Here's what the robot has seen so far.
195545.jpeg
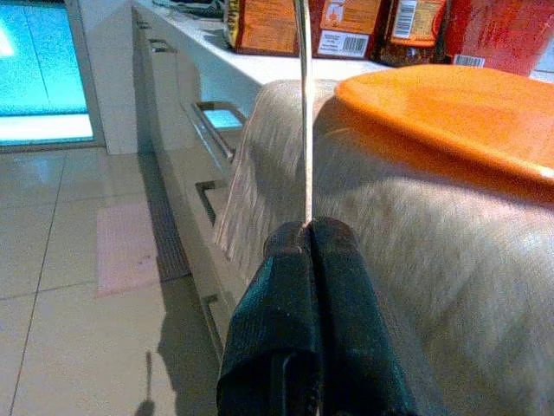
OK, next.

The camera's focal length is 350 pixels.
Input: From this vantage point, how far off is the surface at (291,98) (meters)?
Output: 0.24
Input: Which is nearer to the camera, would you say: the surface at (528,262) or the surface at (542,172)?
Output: surface at (528,262)
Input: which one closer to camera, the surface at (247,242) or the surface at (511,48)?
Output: surface at (247,242)
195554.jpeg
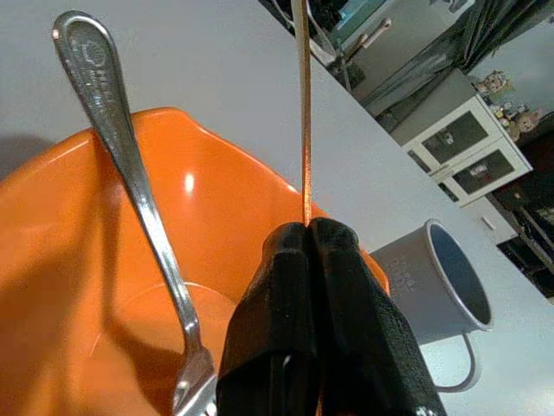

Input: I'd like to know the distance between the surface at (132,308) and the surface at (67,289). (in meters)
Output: 0.03
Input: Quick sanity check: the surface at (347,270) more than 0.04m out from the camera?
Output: Yes.
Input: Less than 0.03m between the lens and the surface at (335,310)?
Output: No.
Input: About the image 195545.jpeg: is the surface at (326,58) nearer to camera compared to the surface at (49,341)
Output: Yes.
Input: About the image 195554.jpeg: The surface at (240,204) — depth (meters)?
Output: 0.18
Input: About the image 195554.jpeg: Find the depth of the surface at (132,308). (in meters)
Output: 0.15
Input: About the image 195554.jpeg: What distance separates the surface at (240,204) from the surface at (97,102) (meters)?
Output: 0.09
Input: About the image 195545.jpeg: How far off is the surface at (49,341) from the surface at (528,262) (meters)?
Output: 1.06
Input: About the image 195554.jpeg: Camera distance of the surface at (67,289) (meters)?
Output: 0.13
